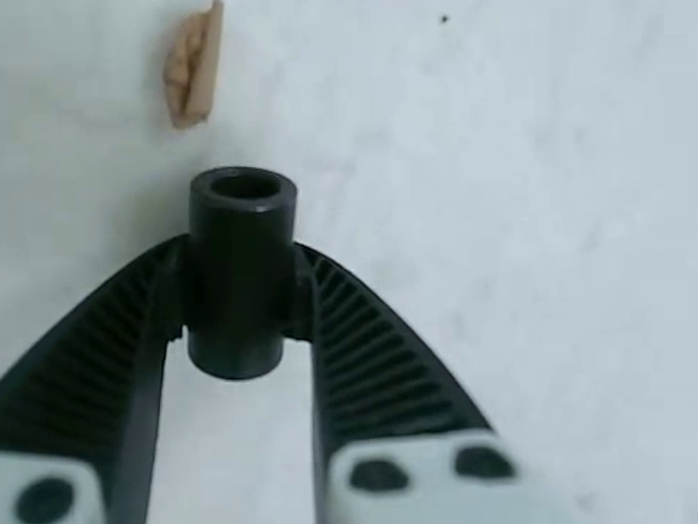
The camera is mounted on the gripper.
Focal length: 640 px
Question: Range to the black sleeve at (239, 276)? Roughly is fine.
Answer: 4 inches.

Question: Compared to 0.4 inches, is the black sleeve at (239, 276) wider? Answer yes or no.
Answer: Yes.

